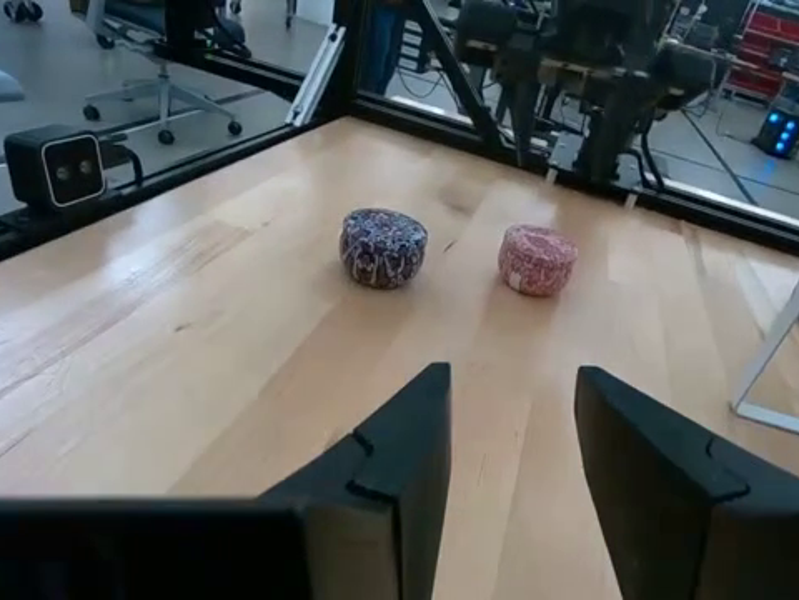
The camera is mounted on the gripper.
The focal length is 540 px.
To get the pink disc out of the picture by the longest sideways route, do I slide it left or right?
=> Left.
Suppose the right side of the image were blacked out. Would the part of the rack located at x=779, y=25 be hidden?
=> Yes.
